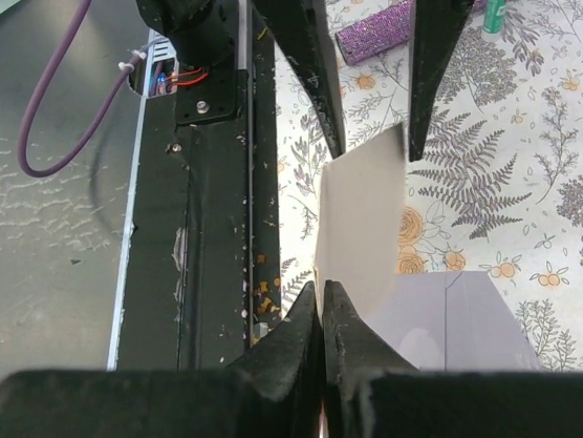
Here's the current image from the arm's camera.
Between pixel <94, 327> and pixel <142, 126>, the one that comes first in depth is pixel <94, 327>.
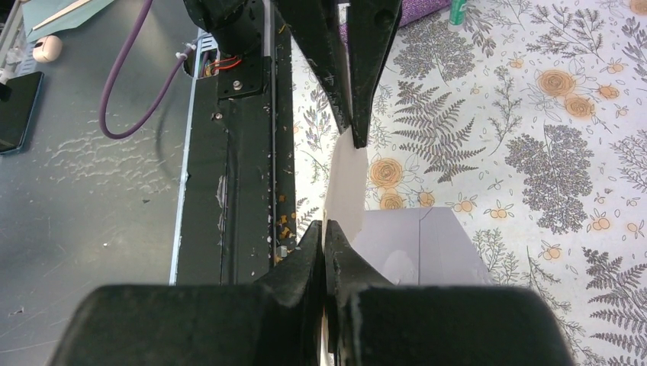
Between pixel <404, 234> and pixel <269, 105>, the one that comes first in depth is pixel <404, 234>.
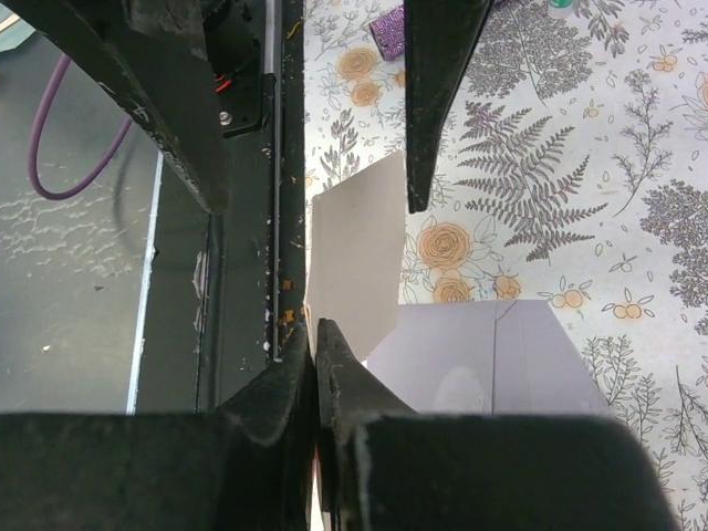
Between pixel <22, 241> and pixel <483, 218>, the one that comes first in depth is pixel <483, 218>.
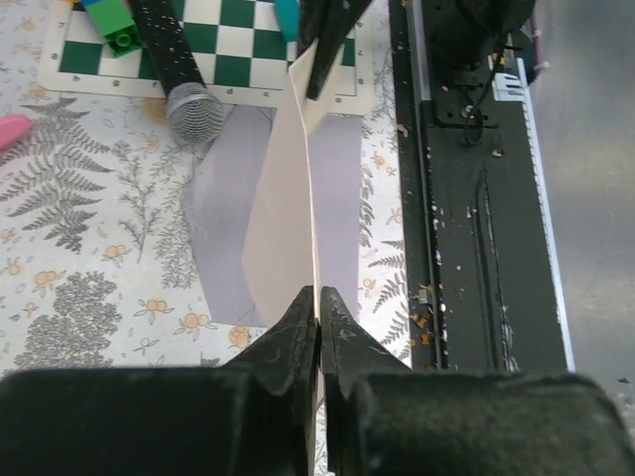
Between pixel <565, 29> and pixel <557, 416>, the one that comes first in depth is pixel <557, 416>.
